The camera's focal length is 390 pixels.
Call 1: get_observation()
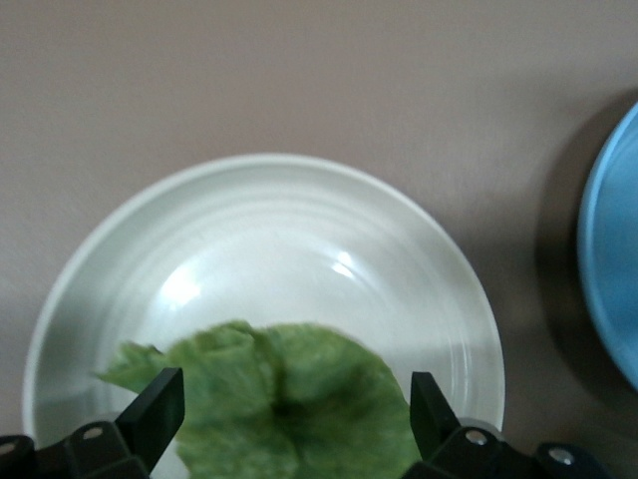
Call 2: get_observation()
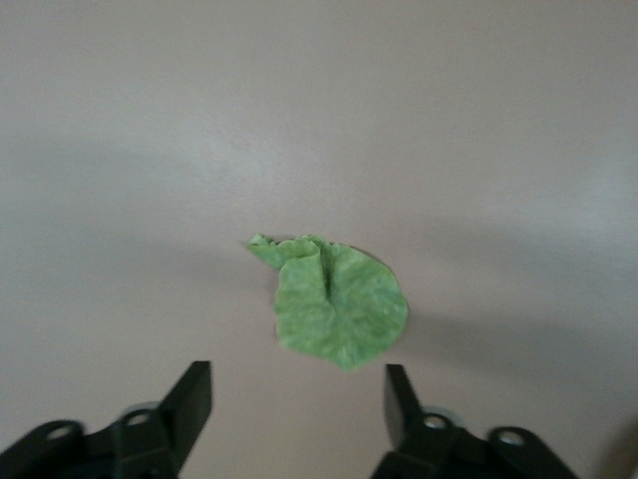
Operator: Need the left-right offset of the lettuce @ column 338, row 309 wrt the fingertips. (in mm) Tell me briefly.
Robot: Looks like 24 mm to the right.
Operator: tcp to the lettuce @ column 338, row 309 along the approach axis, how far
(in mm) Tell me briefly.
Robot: 165 mm forward.
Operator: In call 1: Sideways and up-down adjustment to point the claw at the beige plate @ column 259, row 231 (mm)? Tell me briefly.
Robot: It needs 19 mm to the left and 66 mm up.
